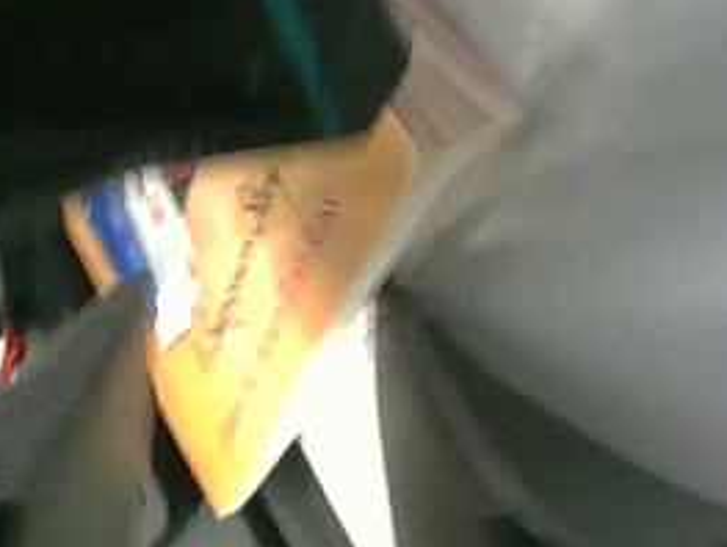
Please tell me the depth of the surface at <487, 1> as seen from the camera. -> That's 12.2 centimeters.
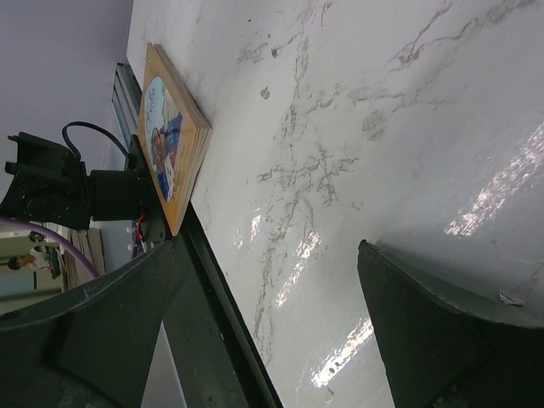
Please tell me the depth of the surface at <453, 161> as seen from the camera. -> That's 12.0 centimeters.
